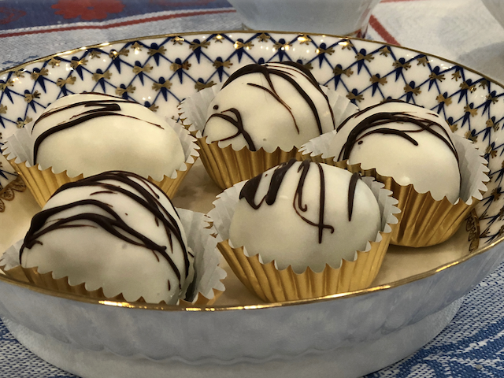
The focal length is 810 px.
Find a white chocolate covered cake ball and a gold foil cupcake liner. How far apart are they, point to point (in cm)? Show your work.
White chocolate covered cake ball: pixel (113, 239), depth: about 18.9 cm
Gold foil cupcake liner: pixel (309, 278), depth: about 19.4 cm
Gap in the image plane: about 4.7 cm
Depth gap = 19.4 - 18.9 = 0.5 cm
Straight-line distance = sqrt(gap in the image plane^2 + depth gap^2) = sqrt(4.7^2 + 0.5^2) = 4.7 cm
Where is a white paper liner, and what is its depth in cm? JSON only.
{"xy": [233, 199], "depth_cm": 22.0}
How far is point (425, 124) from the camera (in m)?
0.226
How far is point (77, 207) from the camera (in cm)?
19.2
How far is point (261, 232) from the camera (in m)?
0.199
